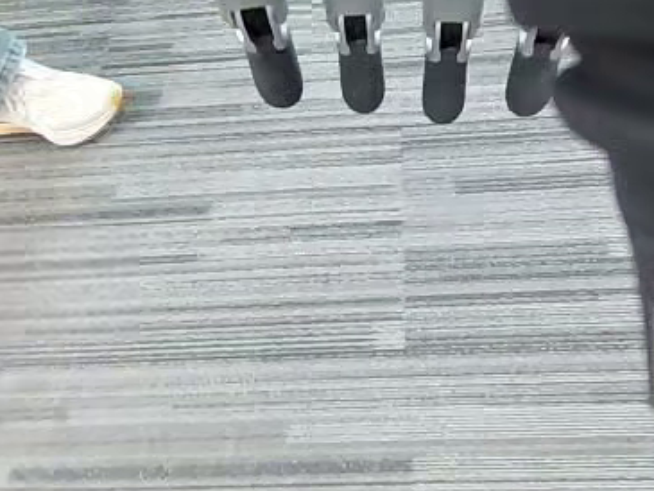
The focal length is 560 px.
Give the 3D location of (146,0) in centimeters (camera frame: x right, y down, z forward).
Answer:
(-23.6, -32.3, 76.0)

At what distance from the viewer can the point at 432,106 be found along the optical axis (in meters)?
0.187

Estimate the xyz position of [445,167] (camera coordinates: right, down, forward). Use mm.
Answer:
(125, -83, 582)

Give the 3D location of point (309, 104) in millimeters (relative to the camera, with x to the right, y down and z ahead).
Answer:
(-20, -163, 646)

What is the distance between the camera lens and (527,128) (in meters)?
0.588

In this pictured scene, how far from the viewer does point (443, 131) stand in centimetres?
60.2

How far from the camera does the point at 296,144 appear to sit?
62.5 cm

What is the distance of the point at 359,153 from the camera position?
0.607m

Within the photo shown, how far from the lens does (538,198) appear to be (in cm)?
54.9

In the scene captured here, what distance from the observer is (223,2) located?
0.132 metres

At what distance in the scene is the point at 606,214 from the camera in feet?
1.738

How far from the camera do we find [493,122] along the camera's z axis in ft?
1.958
